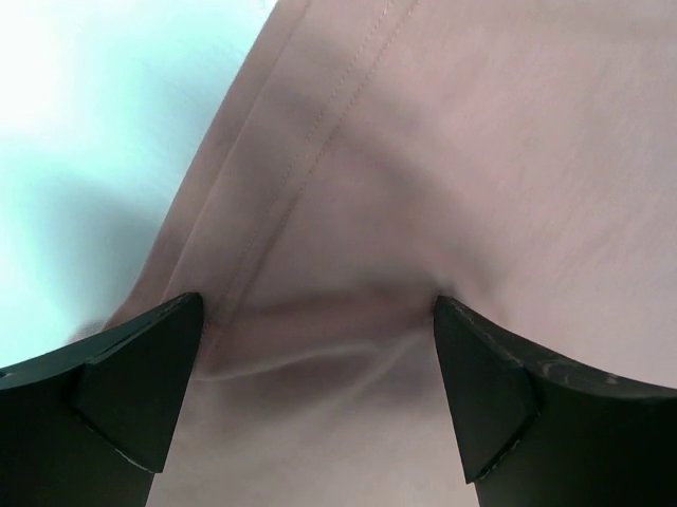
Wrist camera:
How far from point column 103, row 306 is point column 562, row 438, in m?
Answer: Best guess: 0.150 meters.
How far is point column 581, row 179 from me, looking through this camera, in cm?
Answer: It's roughly 14.0 centimeters from the lens.
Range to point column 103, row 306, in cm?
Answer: 15.3 centimeters or so.
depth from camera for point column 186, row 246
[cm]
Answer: Its depth is about 14.4 centimeters.
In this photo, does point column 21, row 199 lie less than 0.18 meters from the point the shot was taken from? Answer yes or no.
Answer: Yes
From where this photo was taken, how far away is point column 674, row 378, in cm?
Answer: The depth is 16.7 centimeters.
